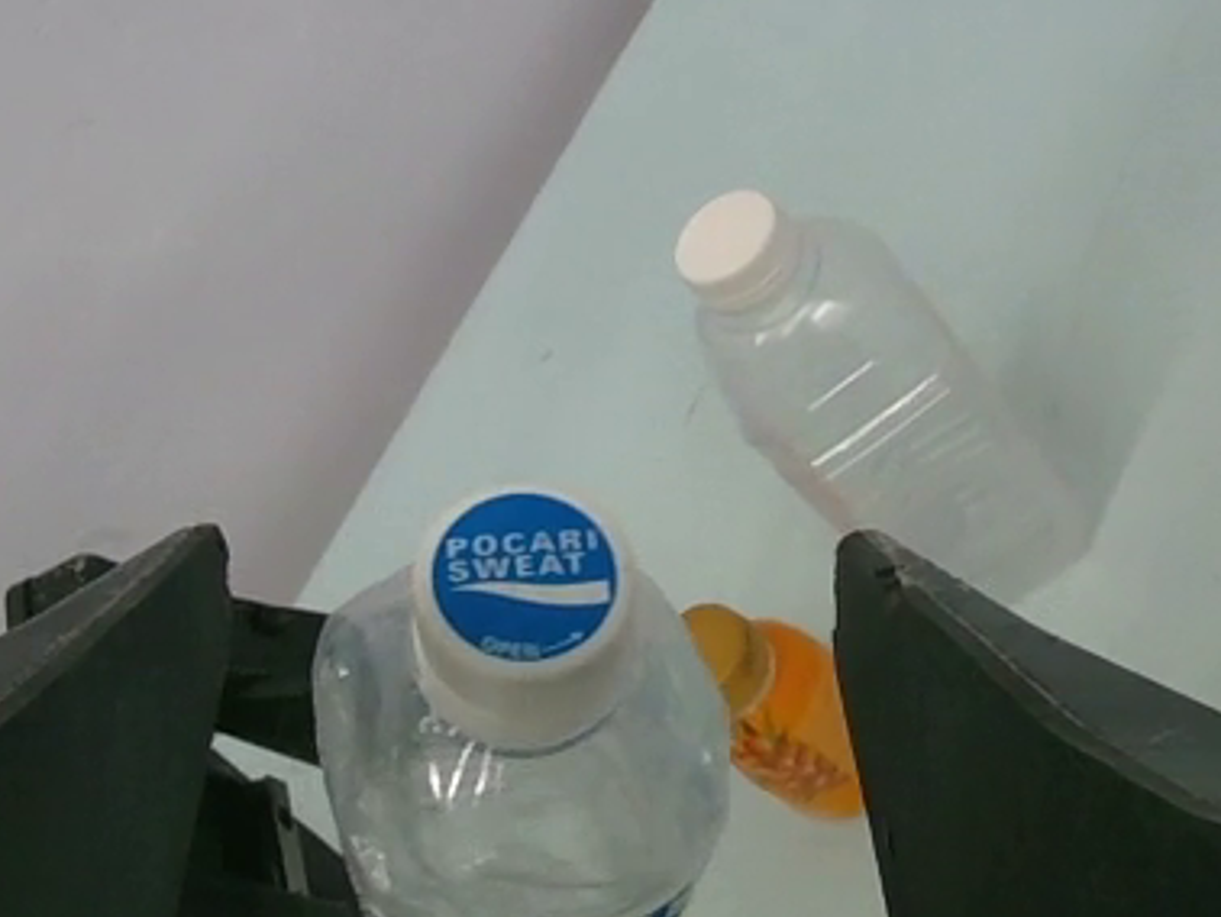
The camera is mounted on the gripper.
comparing the large bottle @ <518, 715> and the white cap @ <518, 586>, the one that's actually smaller is the white cap.
the white cap @ <518, 586> is the destination; in depth from the camera, the small orange bottle @ <776, 676> goes closer
Which way the large bottle @ <518, 715> moves to reach the small orange bottle @ <776, 676>, left or right in the image: right.
Carrying the white cap @ <518, 586> to the small orange bottle @ <776, 676> means a horizontal move to the right in the frame.
toward the large bottle @ <518, 715>, the camera-relative depth direction for the small orange bottle @ <776, 676>: closer
